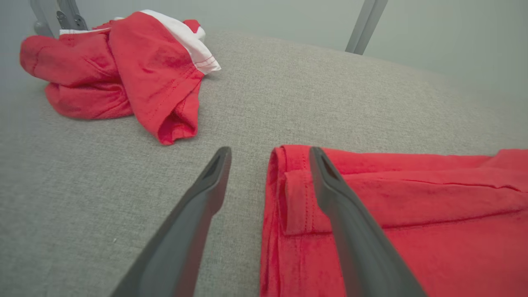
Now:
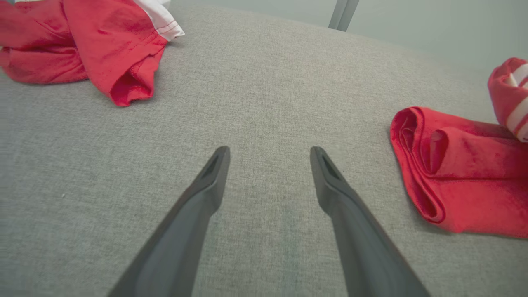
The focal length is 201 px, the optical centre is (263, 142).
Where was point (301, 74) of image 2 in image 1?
[334, 108]
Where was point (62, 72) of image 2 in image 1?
[108, 109]
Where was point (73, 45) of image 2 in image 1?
[119, 82]
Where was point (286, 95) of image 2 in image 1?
[322, 131]
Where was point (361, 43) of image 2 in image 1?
[387, 71]
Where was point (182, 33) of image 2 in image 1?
[219, 67]
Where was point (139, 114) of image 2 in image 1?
[183, 152]
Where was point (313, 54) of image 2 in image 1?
[342, 85]
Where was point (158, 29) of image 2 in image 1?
[196, 64]
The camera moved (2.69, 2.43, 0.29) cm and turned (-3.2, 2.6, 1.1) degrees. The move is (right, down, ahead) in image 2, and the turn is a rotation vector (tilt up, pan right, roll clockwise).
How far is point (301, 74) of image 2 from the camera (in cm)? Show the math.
Same point in image 1: (334, 108)
Lens distortion: small
Without the rotation = (334, 108) rotated by (3.2, -2.6, -1.1) degrees = (324, 96)
Parallax in x = 324 − 301 = 23 px
Pixels from centre = 324 − 263 = 61 px
Depth = (focal length × move right − pixels from centre × move ahead) / parallax = (201 × 2.69 − 61 × 0.29) / 23 = (540.69 − 17.69) / 23 = 523 / 23 = 22.7 cm
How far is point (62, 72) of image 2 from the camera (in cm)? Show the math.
Same point in image 1: (108, 109)
Lens distortion: too large to triangulate
Depth ≈ 16.8 cm
